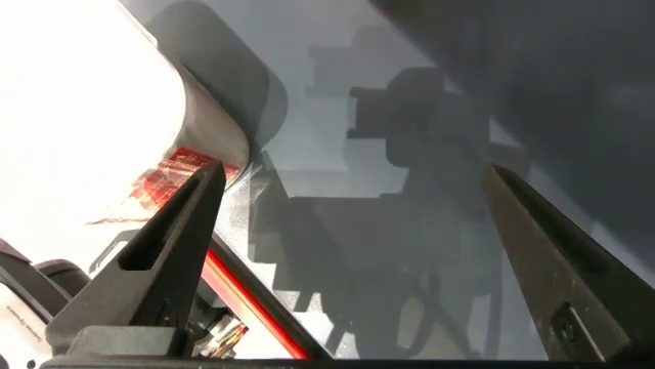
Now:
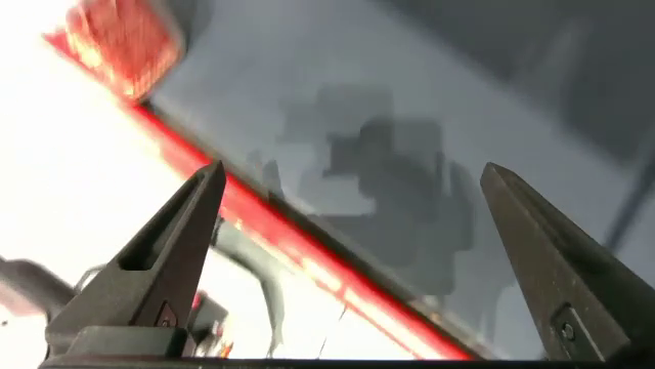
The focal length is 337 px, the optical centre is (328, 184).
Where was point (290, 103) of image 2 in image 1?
[371, 256]
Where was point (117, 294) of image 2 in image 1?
on the gripper
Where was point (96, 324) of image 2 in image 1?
on the gripper
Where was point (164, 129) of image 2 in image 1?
[217, 264]
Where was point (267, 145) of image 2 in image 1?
[337, 306]
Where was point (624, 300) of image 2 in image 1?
on the gripper
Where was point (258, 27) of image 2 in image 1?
[345, 148]
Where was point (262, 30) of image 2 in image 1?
[349, 153]
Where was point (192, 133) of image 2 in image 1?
[250, 275]
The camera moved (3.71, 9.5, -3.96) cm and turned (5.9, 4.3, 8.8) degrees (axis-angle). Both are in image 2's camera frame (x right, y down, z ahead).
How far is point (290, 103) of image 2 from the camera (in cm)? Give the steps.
Same point in image 1: (371, 256)
Lens distortion: small
With the camera's turn undone = (371, 256) rotated by (-5.9, -4.3, -8.8) degrees = (360, 287)
Disparity in y = 287 - 103 = 184 px
Pixels from centre = 287 - 184 = 103 px
Depth = (focal length * move down - pixels from centre * move ahead) / disparity = (337 * 9.5 - 103 * (-3.96)) / 184 = (3201.5 - (-407.88)) / 184 = 3609.38 / 184 = 19.6 cm
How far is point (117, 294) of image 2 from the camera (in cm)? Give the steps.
Same point in image 1: it moves with the camera, so can't triangulate
Depth ~ 7.0 cm
